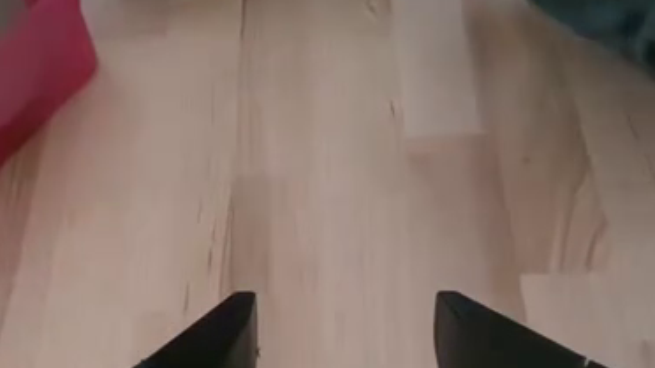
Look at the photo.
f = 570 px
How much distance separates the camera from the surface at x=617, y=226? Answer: 28.3 cm
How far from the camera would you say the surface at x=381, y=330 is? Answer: 26.3 cm
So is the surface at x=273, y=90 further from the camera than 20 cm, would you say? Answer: yep
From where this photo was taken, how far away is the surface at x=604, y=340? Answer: 25.7 cm
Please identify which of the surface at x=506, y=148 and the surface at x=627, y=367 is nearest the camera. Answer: the surface at x=627, y=367
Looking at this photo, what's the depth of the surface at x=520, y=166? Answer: 30.2 cm
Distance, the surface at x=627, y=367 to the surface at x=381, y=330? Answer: 10.8 cm
